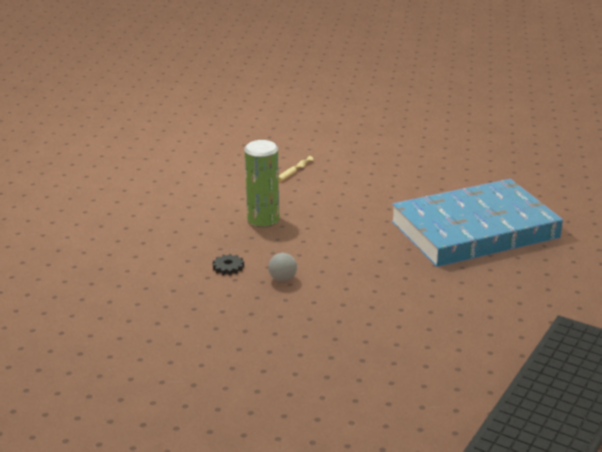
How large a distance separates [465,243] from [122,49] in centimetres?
114.5

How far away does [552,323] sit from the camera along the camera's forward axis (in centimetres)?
139.8

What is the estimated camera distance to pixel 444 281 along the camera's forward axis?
4.974ft

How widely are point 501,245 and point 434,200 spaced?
145 millimetres

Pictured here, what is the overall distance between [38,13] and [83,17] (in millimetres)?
125

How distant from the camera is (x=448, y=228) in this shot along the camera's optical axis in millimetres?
1585

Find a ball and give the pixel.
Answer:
(282, 267)

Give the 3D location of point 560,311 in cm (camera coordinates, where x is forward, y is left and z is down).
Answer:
(144.7, -36.5, 12.0)

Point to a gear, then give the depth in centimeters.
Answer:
(228, 265), 154.1 centimeters

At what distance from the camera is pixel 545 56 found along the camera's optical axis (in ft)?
7.61

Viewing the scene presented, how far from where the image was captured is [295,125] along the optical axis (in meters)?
2.00

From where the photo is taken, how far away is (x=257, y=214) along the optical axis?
1642 mm

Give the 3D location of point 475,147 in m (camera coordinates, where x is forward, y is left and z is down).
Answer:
(1.910, -0.325, -0.146)

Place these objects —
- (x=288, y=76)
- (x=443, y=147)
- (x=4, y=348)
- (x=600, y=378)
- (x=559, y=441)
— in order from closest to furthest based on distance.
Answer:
(x=559, y=441) < (x=600, y=378) < (x=4, y=348) < (x=443, y=147) < (x=288, y=76)

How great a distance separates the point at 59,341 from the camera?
1.39m

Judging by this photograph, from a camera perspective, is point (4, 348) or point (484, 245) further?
point (484, 245)

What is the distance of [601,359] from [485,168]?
0.58 meters

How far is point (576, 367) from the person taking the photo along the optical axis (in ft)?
4.29
